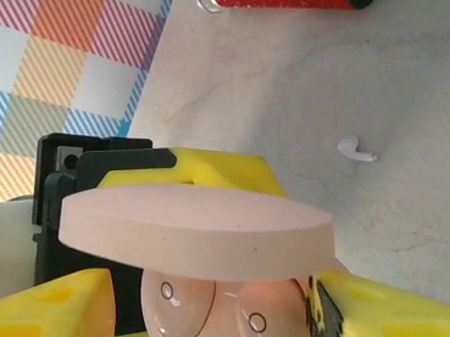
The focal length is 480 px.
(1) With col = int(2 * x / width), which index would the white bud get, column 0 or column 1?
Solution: column 1
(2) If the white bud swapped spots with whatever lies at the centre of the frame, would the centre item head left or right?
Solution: right
